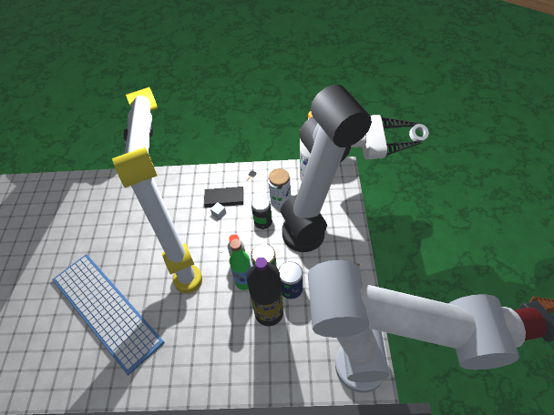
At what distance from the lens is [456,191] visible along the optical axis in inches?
91.62

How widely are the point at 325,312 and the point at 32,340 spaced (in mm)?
995

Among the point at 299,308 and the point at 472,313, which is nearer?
the point at 472,313

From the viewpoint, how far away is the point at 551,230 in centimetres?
215.8

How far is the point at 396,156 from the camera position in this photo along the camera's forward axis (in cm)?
249.6

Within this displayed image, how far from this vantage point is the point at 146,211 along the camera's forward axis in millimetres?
1040

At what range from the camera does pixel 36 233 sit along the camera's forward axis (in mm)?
1530

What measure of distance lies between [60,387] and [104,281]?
0.32 metres

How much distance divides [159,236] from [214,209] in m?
0.40

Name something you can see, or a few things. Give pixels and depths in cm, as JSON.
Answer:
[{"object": "jar", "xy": [279, 187], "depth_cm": 143.9}, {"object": "bottle", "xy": [239, 265], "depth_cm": 124.3}, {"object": "box", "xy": [224, 197], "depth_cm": 155.6}]

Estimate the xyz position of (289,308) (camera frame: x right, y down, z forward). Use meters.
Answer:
(0.037, 0.308, 1.319)

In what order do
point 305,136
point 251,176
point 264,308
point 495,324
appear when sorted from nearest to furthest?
point 495,324 → point 264,308 → point 305,136 → point 251,176

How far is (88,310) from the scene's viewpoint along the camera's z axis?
52.41 inches

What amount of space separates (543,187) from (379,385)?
171.6 centimetres

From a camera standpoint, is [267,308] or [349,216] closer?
[267,308]

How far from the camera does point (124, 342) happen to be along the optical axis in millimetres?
1267

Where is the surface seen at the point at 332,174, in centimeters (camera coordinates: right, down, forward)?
(15.3, -9.2, 120.8)

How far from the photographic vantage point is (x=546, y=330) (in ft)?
2.85
